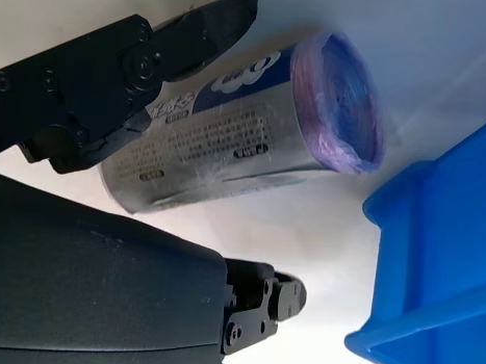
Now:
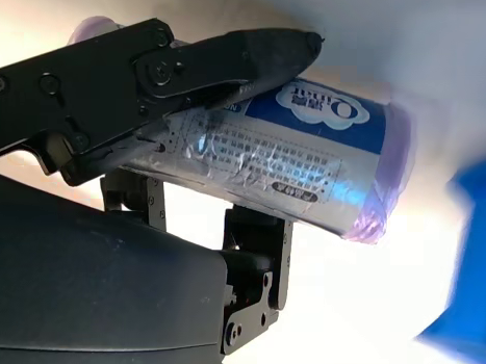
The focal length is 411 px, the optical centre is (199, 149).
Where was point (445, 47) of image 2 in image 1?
hidden
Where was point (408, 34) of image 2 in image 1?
hidden
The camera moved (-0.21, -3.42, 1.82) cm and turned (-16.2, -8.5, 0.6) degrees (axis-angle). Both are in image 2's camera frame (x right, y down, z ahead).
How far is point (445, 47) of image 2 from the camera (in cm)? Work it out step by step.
In image 1: hidden, so can't triangulate
Depth ≈ 12.9 cm
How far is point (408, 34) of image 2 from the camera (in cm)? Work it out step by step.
In image 1: hidden, so can't triangulate
Depth ≈ 13.0 cm
